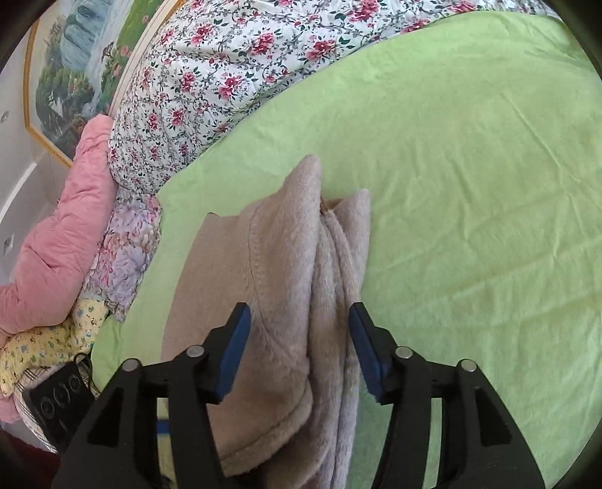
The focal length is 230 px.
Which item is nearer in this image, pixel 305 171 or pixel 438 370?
pixel 438 370

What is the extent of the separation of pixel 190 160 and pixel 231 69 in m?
0.290

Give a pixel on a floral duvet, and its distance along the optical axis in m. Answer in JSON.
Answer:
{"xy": [226, 75], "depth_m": 0.318}

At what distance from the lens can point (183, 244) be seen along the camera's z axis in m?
0.532

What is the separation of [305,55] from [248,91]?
12.3 cm

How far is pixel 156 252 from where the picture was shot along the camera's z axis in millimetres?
629

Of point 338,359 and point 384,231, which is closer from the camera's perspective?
point 338,359

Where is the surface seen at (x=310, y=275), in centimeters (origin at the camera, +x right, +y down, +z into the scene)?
(0.6, 1.4, 13.2)

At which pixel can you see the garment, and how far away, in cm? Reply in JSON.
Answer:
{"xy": [286, 286], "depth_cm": 12.6}

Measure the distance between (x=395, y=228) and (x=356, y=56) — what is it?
294 millimetres

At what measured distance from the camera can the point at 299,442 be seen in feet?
0.284

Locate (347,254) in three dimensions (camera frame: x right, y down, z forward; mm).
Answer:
(31, 2, 152)

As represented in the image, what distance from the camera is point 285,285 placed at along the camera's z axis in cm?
12.7

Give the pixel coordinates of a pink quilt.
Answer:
(64,241)

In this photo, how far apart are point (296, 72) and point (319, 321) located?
0.376 metres

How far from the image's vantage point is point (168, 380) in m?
0.064

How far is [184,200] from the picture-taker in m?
0.557

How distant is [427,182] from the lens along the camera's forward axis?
156mm

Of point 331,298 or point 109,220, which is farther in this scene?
point 109,220

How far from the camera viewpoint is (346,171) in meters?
0.235
